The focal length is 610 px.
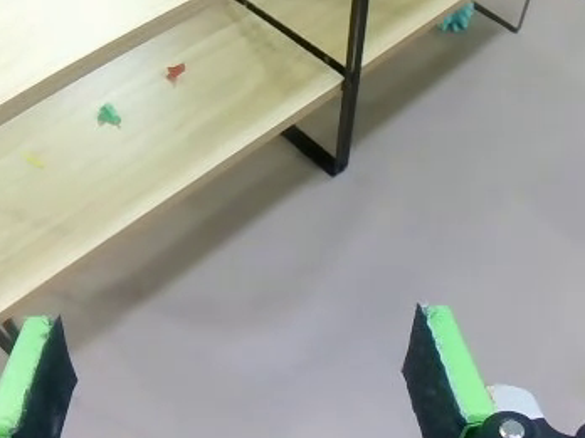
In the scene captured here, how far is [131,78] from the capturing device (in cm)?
58.1

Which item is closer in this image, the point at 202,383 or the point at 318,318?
the point at 202,383

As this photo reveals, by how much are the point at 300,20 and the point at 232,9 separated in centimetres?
7.8

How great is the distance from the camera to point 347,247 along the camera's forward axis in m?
0.667

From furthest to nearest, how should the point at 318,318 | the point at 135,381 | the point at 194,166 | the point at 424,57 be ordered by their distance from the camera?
the point at 424,57, the point at 318,318, the point at 135,381, the point at 194,166

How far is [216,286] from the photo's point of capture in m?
0.638

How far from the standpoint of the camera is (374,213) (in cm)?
69.1

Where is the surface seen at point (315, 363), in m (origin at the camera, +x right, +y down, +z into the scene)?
(0.024, 0.144, 0.596)

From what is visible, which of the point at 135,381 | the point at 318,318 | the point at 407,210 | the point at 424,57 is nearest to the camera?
the point at 135,381

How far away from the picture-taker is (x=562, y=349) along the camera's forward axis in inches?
23.80

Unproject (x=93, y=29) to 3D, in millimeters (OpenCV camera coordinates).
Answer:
(-124, -118, 354)

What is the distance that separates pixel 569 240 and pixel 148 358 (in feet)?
1.614

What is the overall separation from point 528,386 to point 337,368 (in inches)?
7.89

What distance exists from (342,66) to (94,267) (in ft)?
1.116

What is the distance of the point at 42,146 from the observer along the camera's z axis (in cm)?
53.2

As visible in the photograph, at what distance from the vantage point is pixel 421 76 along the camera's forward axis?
81.2 cm

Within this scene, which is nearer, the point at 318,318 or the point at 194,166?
the point at 194,166

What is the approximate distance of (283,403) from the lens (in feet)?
1.877

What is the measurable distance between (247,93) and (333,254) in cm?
20.2

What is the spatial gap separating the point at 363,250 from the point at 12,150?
38.0cm

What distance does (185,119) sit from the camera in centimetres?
55.4

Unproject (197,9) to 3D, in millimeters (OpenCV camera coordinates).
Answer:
(-62, -138, 381)

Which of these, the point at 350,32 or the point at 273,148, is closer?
the point at 350,32
